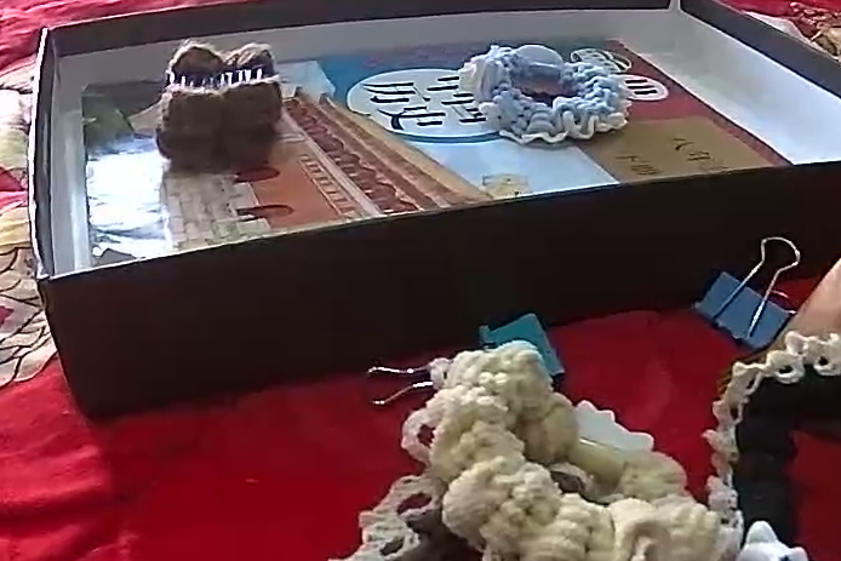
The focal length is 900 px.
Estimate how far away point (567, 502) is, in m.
0.157
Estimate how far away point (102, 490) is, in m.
0.195
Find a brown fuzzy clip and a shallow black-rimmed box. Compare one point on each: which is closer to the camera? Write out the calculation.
Brown fuzzy clip: pixel (226, 101), depth ≈ 29.3 cm
Shallow black-rimmed box: pixel (400, 287), depth ≈ 21.9 cm
Compare the depths: 21.9 < 29.3
Closer: shallow black-rimmed box
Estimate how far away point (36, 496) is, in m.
0.193
